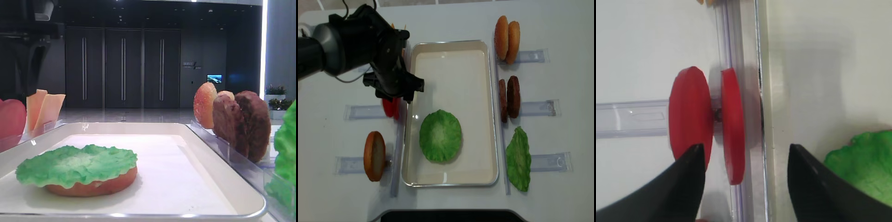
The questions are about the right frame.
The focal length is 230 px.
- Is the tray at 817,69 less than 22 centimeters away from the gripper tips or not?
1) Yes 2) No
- 1
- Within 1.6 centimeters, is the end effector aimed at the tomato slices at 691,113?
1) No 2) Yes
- 1
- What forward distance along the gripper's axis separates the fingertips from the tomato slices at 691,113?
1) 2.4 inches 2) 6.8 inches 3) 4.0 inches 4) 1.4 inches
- 4
